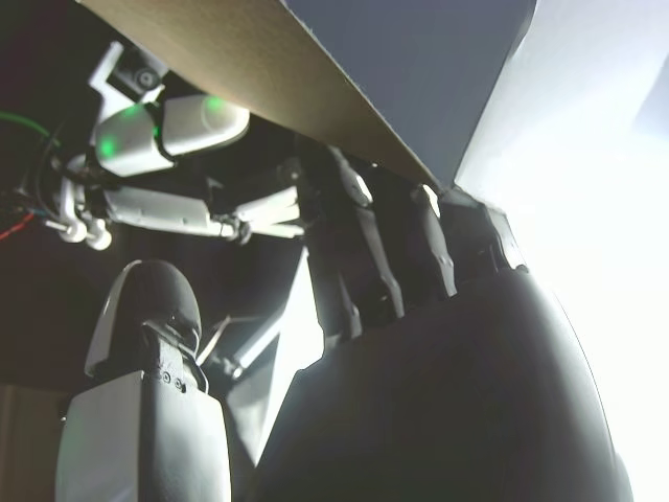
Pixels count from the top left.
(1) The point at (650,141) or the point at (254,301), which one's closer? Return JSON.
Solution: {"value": "point at (650,141)"}
